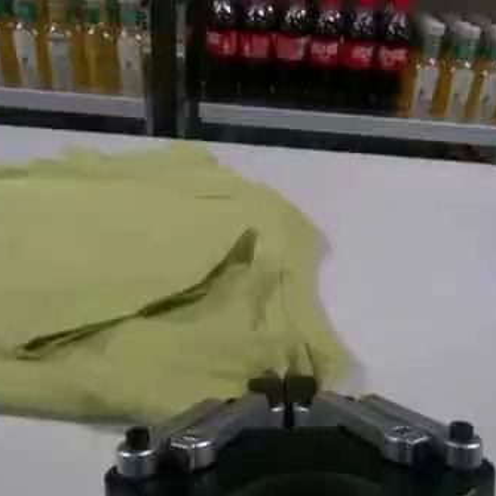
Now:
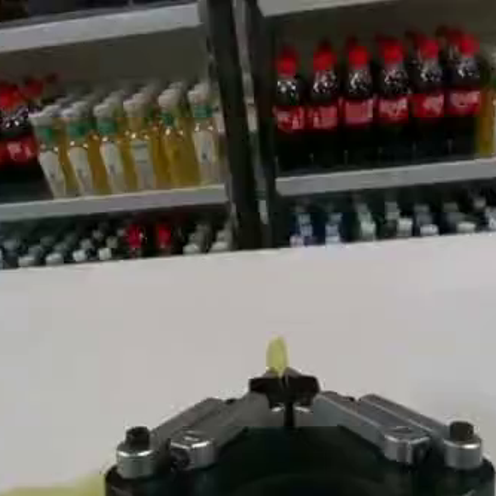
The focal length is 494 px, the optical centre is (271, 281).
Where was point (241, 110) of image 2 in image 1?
[170, 18]
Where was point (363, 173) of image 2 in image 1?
[286, 111]
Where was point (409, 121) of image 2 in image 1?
[337, 67]
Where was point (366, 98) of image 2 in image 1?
[299, 36]
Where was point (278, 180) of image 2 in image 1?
[202, 104]
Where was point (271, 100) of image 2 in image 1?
[204, 20]
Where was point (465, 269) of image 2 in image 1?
[355, 178]
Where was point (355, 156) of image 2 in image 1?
[281, 94]
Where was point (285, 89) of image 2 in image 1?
[220, 10]
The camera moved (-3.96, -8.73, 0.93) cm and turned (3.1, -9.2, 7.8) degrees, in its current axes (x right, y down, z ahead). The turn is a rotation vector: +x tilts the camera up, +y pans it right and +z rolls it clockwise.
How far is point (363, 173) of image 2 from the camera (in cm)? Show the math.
Match in image 1: (286, 111)
Lens distortion: small
Without the rotation = (286, 111) rotated by (-3.1, 9.2, -7.8) degrees = (344, 132)
Parallax in y = 132 - 173 = -41 px
Pixels from centre = 132 - 281 = -149 px
Depth = (focal length * move down - pixels from centre * move ahead) / parallax = (494 * (-8.73) - (-149) * 0.93) / (-41) = (-4312.62 - (-138.57)) / (-41) = -4174.05 / (-41) = 101.8 cm
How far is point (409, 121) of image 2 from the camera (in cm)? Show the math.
Match in image 1: (337, 67)
Lens distortion: small
Without the rotation = (337, 67) rotated by (-3.1, 9.2, -7.8) degrees = (389, 80)
Parallax in y = 80 - 121 = -41 px
Pixels from centre = 80 - 281 = -201 px
Depth = (focal length * move down - pixels from centre * move ahead) / parallax = (494 * (-8.73) - (-201) * 0.93) / (-41) = (-4312.62 - (-186.93)) / (-41) = -4125.69 / (-41) = 100.6 cm
